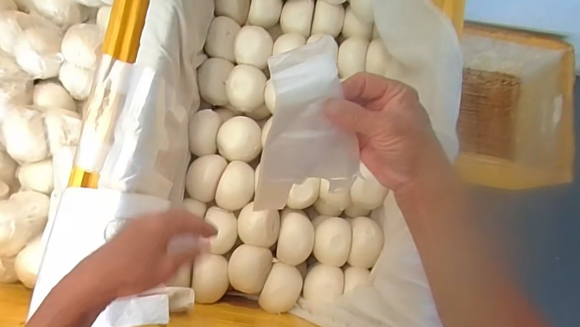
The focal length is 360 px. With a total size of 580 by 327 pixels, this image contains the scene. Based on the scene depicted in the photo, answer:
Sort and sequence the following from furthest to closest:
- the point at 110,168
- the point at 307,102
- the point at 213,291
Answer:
the point at 213,291 → the point at 110,168 → the point at 307,102

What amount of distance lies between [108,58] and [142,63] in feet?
0.166

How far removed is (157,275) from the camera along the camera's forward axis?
311 mm

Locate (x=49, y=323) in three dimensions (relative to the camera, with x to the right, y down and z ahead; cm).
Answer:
(-17.7, 11.8, 26.7)

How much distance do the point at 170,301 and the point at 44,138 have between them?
387 mm

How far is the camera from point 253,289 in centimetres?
62.3

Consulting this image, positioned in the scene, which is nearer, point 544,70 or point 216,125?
point 216,125

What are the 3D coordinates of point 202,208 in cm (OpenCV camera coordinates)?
(-15.9, 8.1, 65.9)

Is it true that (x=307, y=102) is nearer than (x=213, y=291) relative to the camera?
Yes

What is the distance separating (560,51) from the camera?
1173 millimetres

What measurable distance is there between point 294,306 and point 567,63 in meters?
1.154

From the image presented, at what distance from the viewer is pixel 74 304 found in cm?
27.7

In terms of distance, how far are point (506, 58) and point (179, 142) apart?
1.166m

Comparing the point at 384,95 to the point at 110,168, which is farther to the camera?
the point at 110,168

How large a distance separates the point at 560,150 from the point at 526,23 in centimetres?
42.7

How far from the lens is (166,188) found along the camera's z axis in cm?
58.1

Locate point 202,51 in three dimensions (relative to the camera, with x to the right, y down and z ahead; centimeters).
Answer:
(-17.2, -22.1, 71.5)

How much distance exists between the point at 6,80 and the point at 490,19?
1.349m

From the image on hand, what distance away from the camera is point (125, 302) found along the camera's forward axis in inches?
17.93

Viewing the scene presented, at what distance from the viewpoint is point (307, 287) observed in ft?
2.113

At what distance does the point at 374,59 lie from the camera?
0.704 meters

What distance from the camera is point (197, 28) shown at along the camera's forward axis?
637 millimetres

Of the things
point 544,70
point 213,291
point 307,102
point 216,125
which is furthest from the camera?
point 544,70
